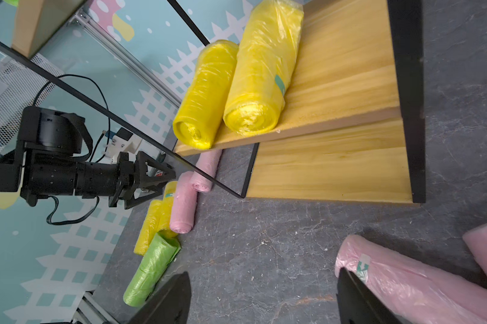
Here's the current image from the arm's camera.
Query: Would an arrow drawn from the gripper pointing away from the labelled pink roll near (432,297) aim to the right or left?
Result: Left
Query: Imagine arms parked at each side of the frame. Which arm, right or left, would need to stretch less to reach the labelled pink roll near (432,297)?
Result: Right
